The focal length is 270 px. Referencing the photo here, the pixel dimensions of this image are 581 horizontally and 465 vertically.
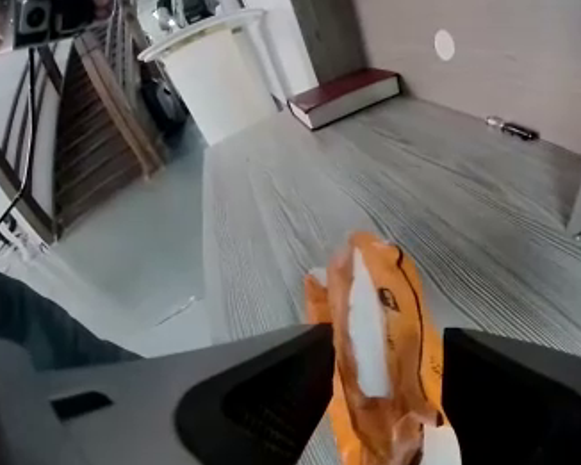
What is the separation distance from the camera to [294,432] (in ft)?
0.262

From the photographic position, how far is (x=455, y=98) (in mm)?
361

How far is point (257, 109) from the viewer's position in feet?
3.888

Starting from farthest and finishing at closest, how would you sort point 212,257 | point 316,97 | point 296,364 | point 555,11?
point 316,97 > point 212,257 > point 555,11 > point 296,364

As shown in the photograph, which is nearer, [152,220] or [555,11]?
[555,11]

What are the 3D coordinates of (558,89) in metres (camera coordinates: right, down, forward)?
(0.293, -0.165, 0.175)

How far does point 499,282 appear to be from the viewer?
16.6 centimetres

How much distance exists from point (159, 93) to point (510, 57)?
4255mm

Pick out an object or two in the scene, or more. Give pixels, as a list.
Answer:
- pack (368, 326)

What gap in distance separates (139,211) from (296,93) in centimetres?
170.6

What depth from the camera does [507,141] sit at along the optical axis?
26.5 centimetres

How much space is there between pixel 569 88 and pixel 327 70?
550mm

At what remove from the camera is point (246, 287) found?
29.5cm

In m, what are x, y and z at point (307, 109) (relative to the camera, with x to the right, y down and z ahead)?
(0.023, -0.239, 0.502)

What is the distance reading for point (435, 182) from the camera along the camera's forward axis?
276 mm

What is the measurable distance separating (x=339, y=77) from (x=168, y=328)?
4.143 ft

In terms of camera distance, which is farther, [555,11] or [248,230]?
[248,230]

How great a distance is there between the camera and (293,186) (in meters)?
0.401
